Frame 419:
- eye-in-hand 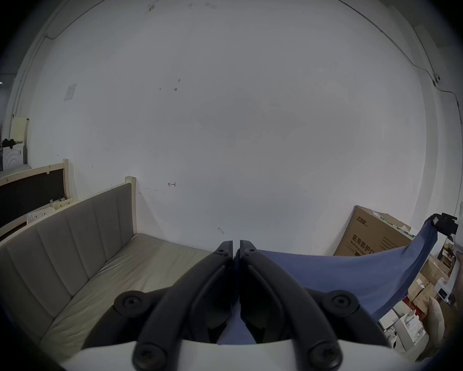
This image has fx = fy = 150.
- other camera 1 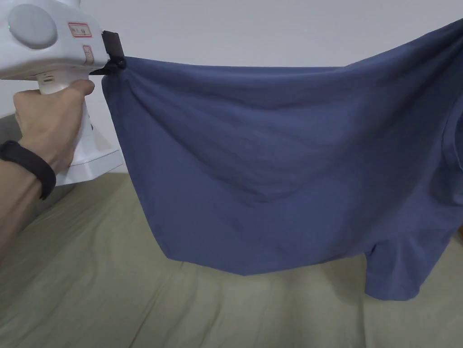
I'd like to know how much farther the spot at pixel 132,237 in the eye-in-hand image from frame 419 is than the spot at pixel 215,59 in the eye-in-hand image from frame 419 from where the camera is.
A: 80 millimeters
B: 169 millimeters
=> B
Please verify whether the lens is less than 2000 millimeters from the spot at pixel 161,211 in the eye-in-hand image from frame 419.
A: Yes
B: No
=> A
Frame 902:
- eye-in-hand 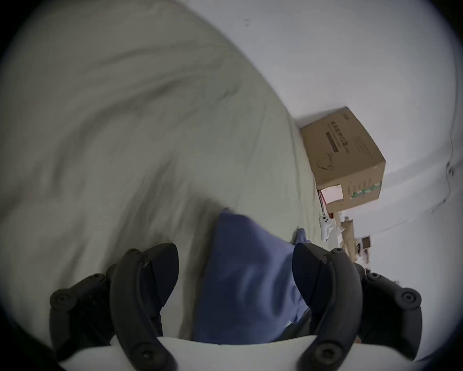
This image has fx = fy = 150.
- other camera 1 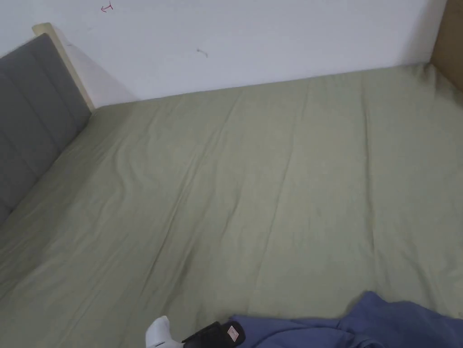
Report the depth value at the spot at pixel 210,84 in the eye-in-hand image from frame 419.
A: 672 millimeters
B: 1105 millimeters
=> A
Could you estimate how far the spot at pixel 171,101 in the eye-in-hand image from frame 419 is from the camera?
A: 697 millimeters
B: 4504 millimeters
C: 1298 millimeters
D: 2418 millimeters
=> A
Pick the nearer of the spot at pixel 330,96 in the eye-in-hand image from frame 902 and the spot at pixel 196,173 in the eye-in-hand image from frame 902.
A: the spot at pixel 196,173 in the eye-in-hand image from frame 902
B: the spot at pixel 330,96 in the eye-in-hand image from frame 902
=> A
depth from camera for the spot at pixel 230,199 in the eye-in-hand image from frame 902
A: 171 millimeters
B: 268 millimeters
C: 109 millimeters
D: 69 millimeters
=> A
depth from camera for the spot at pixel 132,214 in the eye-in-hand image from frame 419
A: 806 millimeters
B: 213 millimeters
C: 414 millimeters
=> A
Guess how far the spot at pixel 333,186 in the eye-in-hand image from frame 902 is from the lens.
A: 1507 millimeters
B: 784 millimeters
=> B
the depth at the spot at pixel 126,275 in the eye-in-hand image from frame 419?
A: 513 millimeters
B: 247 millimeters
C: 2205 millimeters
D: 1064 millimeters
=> A
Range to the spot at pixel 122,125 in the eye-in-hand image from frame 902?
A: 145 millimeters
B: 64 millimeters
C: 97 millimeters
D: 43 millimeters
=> C
